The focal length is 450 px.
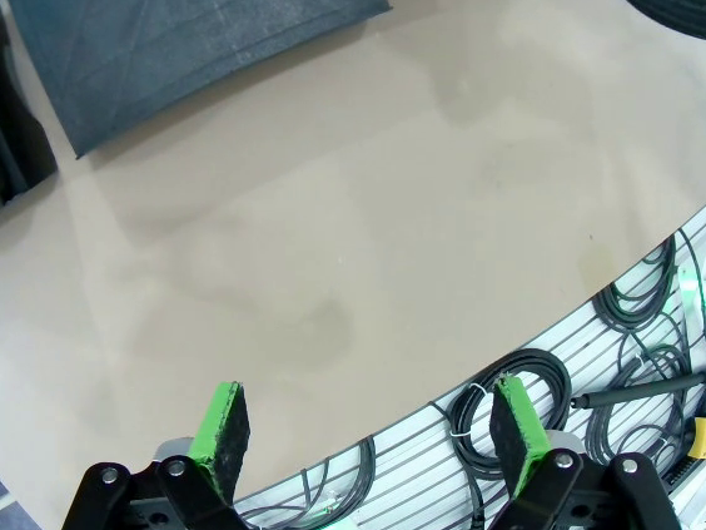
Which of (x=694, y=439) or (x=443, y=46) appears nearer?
(x=443, y=46)

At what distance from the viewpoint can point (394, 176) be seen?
326mm

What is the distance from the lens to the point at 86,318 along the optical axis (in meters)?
0.30

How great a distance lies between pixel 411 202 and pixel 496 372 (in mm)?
292

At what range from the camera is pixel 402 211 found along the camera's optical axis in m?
0.33

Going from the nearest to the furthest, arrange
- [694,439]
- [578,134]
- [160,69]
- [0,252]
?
[160,69] → [0,252] → [578,134] → [694,439]

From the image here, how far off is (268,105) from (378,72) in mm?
84

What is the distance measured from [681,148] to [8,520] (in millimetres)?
2128

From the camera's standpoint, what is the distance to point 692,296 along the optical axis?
575 mm

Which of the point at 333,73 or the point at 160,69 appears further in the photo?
the point at 333,73

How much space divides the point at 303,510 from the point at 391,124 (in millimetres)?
454

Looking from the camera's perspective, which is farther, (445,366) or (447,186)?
(445,366)

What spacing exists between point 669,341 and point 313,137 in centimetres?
64.3

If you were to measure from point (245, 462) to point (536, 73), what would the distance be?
1.321ft

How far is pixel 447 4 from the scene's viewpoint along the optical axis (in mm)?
311

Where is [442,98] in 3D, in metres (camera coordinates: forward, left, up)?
(0.323, -0.068, 0.126)

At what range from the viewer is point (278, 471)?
347 millimetres

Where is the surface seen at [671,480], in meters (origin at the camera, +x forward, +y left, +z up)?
(0.629, -0.600, -0.406)

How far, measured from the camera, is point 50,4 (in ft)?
0.62

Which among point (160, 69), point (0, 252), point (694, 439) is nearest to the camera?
point (160, 69)

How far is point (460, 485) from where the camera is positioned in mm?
549

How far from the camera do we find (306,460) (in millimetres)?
350

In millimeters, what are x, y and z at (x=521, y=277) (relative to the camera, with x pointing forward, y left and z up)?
(358, -140, -10)
